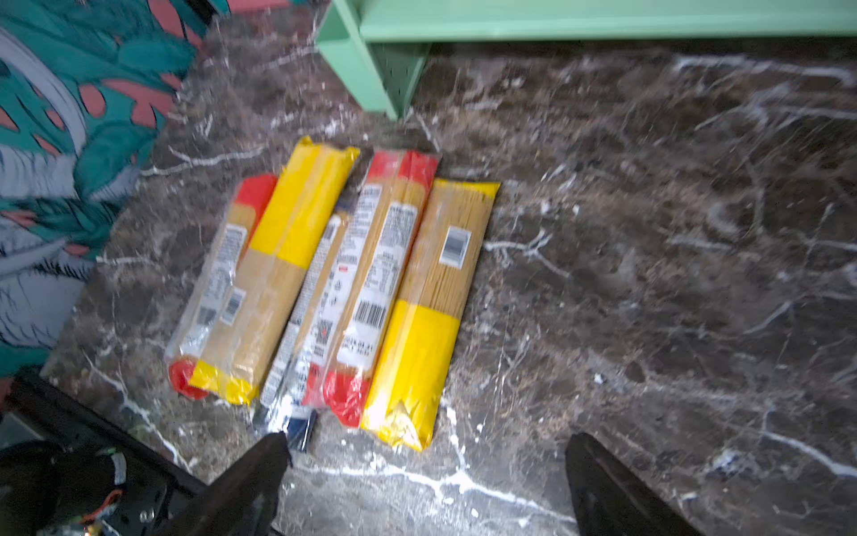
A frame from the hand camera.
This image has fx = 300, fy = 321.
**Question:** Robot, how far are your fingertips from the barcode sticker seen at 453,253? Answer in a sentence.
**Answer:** Distance from the claw tips to the barcode sticker seen at 453,253 is estimated at 229 mm.

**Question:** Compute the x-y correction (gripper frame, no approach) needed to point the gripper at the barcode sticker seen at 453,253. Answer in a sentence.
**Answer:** The alignment correction needed for the barcode sticker seen at 453,253 in the gripper's own frame is 33 mm right and 32 mm down.

